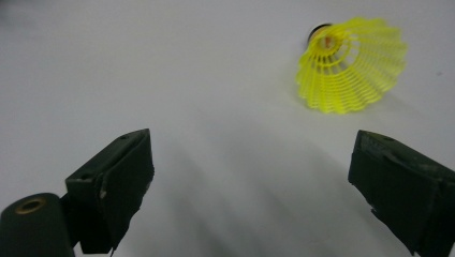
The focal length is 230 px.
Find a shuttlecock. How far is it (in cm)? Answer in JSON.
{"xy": [351, 63], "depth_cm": 17.9}
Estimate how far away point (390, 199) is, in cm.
7.3
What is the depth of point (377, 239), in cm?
12.1
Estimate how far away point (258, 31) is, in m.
0.23
